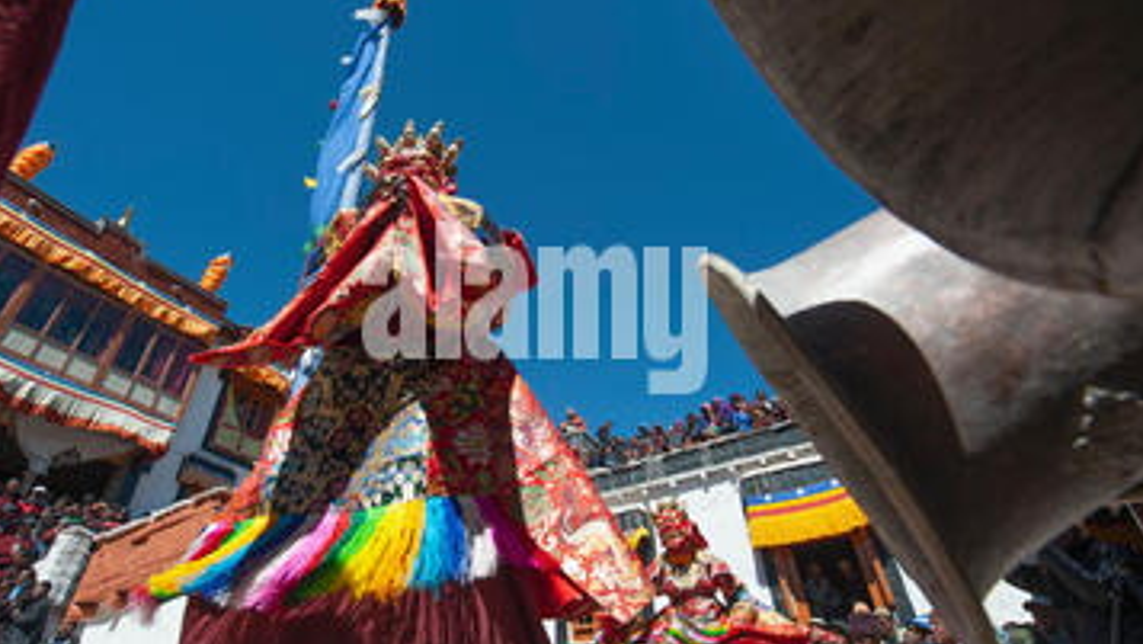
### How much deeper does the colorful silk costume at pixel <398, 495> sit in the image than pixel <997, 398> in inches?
29.7 inches.

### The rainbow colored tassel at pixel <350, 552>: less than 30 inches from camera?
Nope.

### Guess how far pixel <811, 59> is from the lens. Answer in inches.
37.3 inches.

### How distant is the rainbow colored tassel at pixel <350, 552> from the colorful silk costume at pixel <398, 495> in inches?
7.0 inches.

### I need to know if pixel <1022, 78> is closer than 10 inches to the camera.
Nope.

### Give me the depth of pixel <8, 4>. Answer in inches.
37.8 inches.

